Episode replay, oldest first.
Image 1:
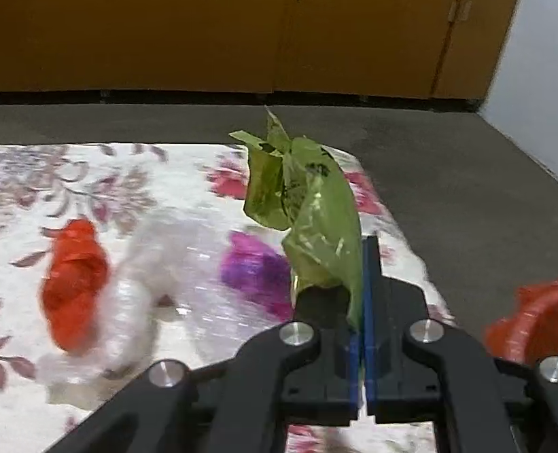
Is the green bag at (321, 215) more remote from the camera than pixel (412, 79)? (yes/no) No
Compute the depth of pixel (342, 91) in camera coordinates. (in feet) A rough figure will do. 6
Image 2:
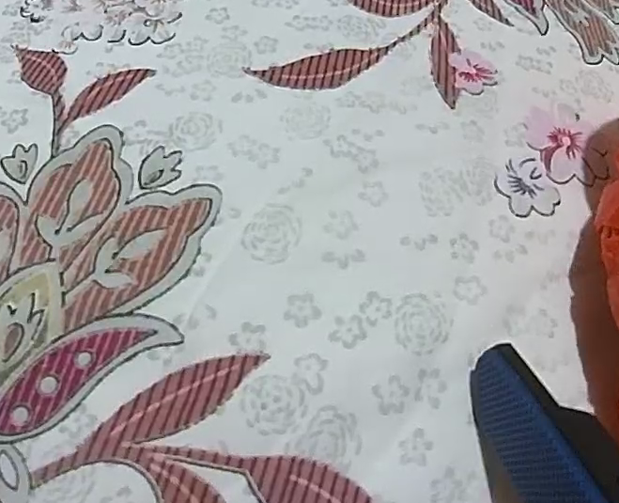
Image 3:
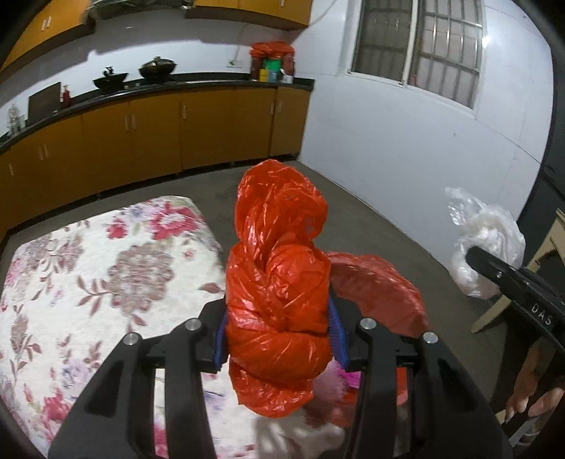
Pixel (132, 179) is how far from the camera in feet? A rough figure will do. 4
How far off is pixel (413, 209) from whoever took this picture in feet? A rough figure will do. 4
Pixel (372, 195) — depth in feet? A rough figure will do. 5
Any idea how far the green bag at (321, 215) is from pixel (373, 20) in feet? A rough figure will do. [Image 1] 6
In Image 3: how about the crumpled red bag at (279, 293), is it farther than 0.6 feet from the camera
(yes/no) No
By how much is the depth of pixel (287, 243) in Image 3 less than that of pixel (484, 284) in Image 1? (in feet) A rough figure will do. 3
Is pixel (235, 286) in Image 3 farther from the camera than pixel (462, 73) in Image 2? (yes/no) No
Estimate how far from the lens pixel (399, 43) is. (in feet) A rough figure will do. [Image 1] 6
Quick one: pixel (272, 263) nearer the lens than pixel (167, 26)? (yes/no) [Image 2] Yes
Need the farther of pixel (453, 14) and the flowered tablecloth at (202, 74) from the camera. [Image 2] pixel (453, 14)
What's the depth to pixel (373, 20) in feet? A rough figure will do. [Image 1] 5
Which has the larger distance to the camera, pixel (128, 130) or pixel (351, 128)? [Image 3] pixel (351, 128)
